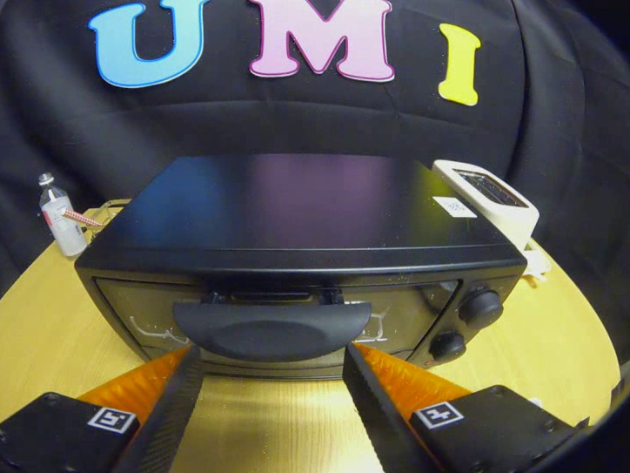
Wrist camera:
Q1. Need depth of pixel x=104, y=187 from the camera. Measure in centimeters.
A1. 59.5 centimeters

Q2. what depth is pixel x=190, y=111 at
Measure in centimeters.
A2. 56.7 centimeters

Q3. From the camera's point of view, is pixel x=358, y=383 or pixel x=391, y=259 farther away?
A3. Pixel x=391, y=259

